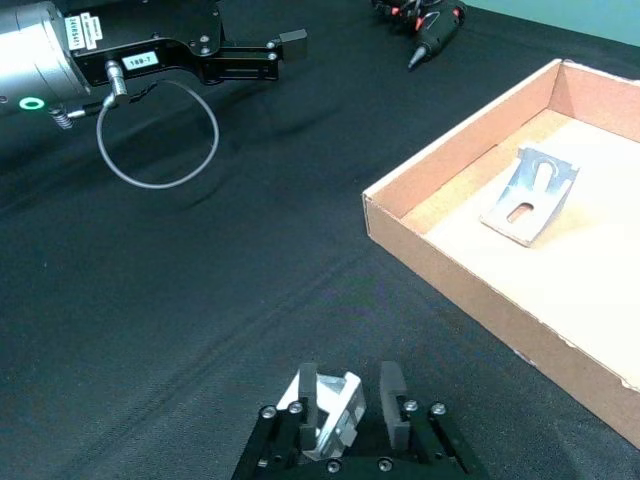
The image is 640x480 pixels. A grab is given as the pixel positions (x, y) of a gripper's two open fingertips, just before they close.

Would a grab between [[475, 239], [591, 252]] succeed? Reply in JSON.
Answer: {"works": false, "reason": "slips"}

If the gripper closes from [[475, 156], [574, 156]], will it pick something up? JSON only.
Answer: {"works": false, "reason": "misses"}

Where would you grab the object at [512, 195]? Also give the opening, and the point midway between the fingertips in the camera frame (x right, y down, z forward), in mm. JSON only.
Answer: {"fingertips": [[492, 175], [576, 219]], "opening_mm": 58, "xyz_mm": [135, -29, 249]}

